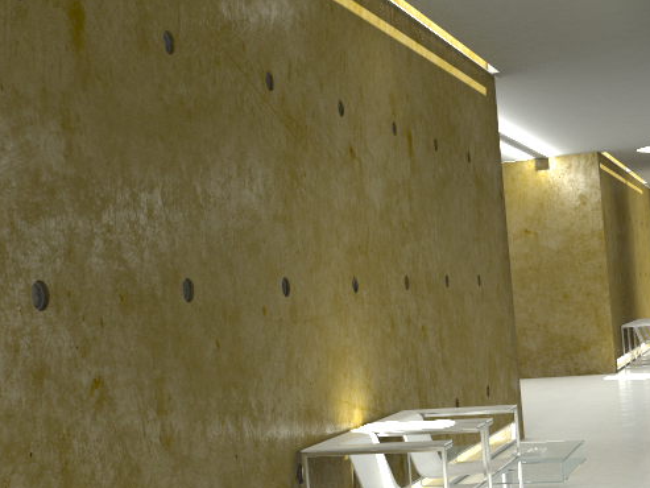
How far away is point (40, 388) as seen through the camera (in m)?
3.75

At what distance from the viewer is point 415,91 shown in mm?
8149

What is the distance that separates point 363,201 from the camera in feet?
22.5

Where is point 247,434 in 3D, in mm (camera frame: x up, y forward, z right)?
(-830, 5110, -336)

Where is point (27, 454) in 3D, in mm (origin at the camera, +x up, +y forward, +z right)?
(-646, 3651, -911)

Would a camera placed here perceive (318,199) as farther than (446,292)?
No

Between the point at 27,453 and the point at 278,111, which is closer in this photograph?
the point at 27,453

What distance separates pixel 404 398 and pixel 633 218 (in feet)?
49.1

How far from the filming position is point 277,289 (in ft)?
18.3

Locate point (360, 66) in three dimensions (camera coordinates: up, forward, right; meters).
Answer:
(1.06, 7.05, 0.22)

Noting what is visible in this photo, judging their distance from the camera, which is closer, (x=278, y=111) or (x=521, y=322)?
(x=278, y=111)

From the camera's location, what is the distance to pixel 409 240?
7668 millimetres

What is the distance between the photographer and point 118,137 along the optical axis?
14.2ft

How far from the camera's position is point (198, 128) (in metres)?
4.95

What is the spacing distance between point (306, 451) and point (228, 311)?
0.92m

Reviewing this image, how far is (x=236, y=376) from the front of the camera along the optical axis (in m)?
5.07

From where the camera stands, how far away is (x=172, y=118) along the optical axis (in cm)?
474

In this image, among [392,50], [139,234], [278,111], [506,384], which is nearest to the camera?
[139,234]

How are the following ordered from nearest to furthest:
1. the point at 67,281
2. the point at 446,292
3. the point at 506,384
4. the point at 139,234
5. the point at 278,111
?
1. the point at 67,281
2. the point at 139,234
3. the point at 278,111
4. the point at 446,292
5. the point at 506,384

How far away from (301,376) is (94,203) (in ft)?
6.24

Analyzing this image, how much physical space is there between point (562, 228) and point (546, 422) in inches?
246

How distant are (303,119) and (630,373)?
11.8 m

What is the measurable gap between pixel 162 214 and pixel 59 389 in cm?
98
